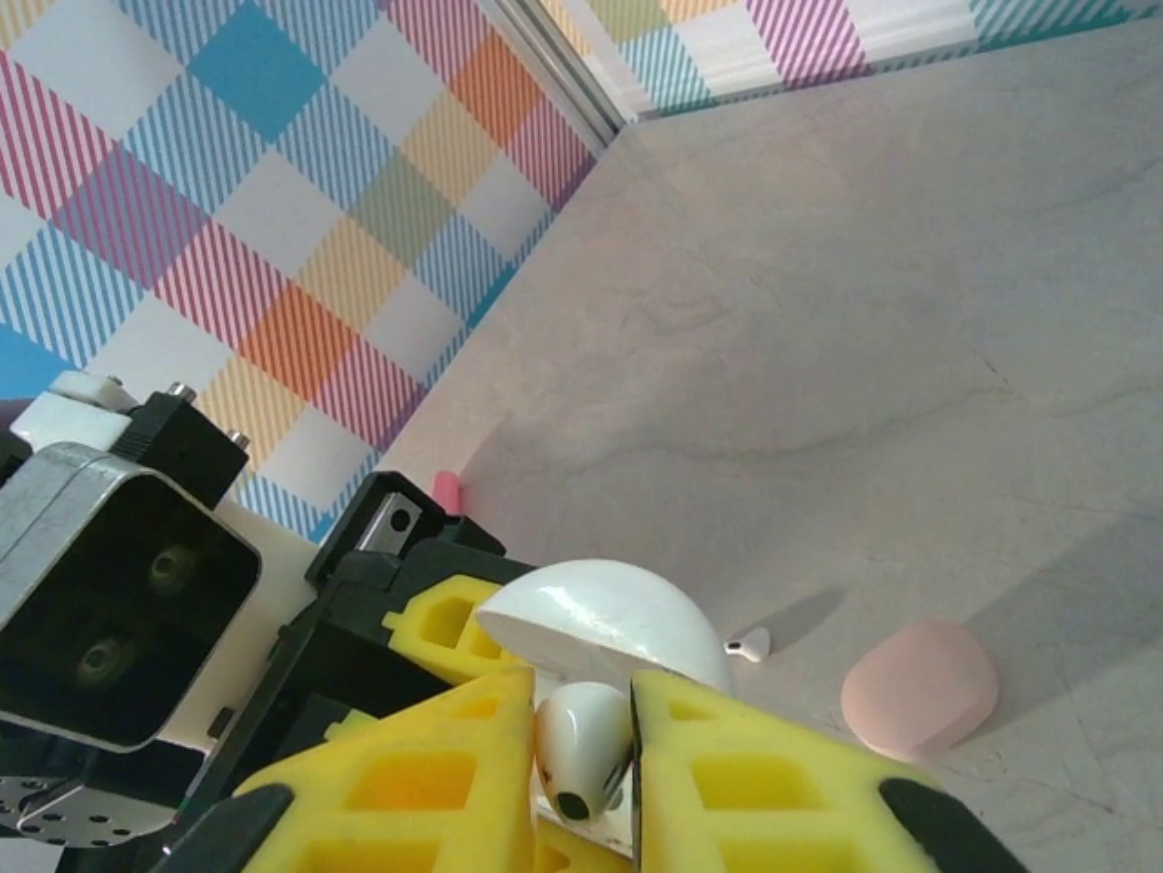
[INFO] farther from lens, the white earbud at 586,742 or the pale pink oval case at 920,684: The pale pink oval case.
[INFO] width across the pale pink oval case at 920,684: 5.9 cm.
[INFO] distance from the pale pink oval case at 920,684 to the white earbud at 586,742: 24.4 cm.
